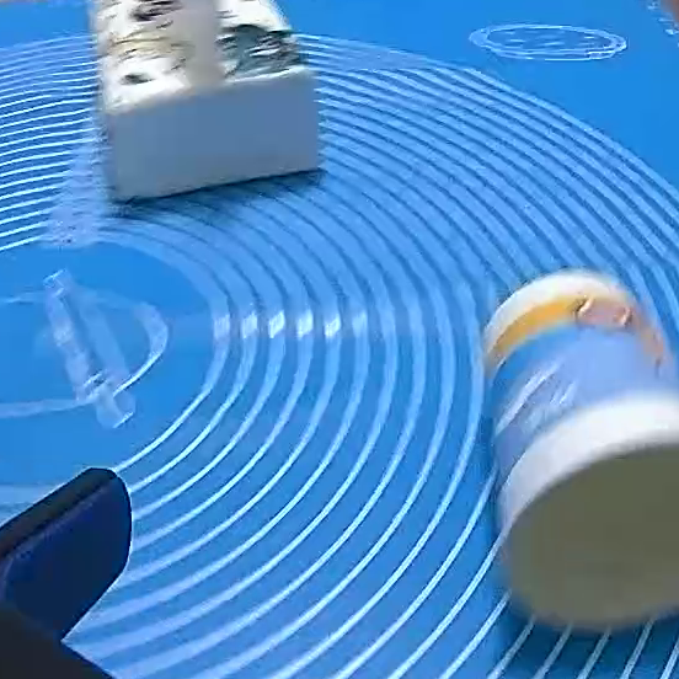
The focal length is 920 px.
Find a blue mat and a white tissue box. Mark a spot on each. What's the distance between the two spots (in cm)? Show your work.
Blue mat: at (305, 247), depth ≈ 35.7 cm
White tissue box: at (207, 94), depth ≈ 35.8 cm
Gap across the image ≈ 7.4 cm
Depth gap = 35.8 - 35.7 = 0.1 cm
Total distance = √(gap across the image² + depth gap²) = √(7.4² + 0.1²) = 7.4 cm
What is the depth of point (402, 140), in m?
0.425
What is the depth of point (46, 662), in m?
0.068
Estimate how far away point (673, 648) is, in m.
0.223
